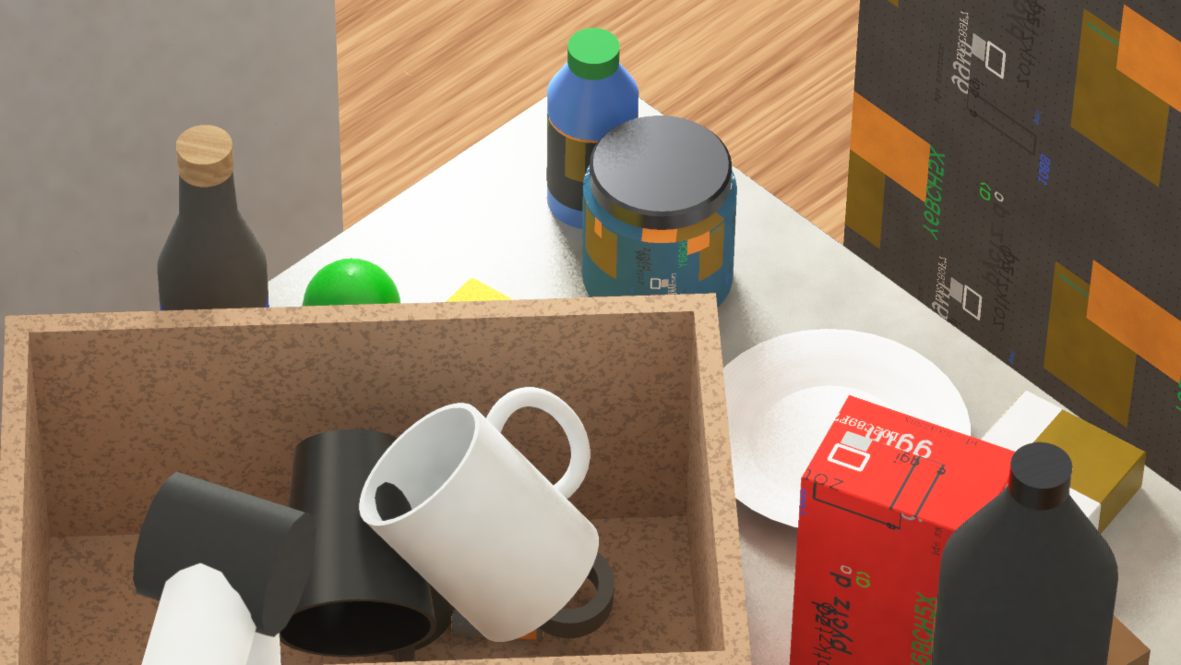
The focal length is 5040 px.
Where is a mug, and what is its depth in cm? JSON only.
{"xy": [488, 514], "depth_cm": 258.8}
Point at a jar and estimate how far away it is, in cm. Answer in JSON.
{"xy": [659, 211], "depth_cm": 285.0}
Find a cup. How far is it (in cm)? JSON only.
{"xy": [351, 557], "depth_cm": 261.4}
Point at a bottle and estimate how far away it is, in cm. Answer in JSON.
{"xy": [583, 115], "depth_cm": 290.9}
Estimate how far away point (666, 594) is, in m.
2.78
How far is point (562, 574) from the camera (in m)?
2.61
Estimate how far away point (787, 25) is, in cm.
408.7
